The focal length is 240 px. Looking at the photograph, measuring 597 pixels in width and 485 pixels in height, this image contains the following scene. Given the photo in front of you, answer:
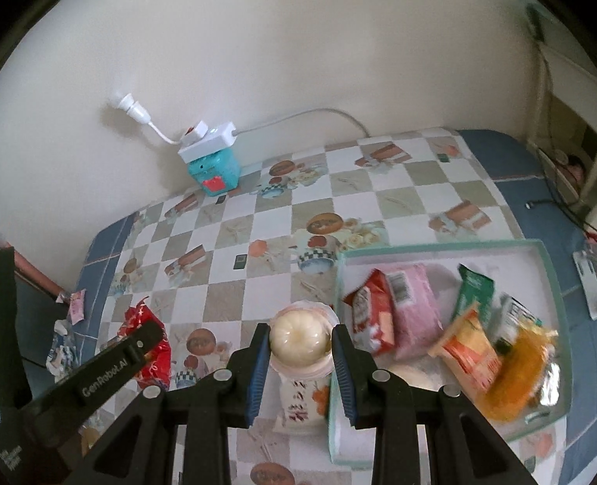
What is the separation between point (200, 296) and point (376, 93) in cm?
46.8

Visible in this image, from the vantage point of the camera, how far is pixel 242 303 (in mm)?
306

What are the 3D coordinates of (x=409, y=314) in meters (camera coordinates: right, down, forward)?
(0.106, 0.066, 0.203)

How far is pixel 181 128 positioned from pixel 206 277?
12.09 inches

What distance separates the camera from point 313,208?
368 millimetres

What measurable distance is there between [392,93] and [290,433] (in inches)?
21.54

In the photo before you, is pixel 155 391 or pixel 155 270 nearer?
pixel 155 391

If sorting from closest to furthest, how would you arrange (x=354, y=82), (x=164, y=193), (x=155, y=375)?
(x=155, y=375) < (x=354, y=82) < (x=164, y=193)

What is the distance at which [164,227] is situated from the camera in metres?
0.473

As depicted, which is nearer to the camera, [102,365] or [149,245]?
[102,365]

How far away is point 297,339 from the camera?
0.371 feet

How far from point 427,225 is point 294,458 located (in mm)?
331

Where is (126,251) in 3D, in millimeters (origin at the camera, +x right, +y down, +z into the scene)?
(-419, 11, 476)

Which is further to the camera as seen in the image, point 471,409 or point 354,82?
point 354,82

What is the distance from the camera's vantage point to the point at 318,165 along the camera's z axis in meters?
0.429

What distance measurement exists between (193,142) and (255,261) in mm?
253

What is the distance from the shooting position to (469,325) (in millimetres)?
157

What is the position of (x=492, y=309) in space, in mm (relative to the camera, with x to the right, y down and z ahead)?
(227, 70, 203)

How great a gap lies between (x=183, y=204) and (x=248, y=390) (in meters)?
0.515

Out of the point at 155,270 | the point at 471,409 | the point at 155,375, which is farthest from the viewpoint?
the point at 155,270

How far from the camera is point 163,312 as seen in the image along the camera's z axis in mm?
338

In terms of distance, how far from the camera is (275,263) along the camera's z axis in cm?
32.8

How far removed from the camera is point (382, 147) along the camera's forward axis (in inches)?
15.93
